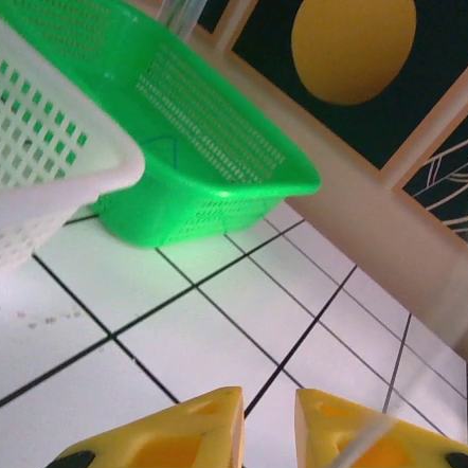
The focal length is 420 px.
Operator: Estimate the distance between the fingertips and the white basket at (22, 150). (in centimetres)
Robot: Around 25.4 centimetres, I'd say.
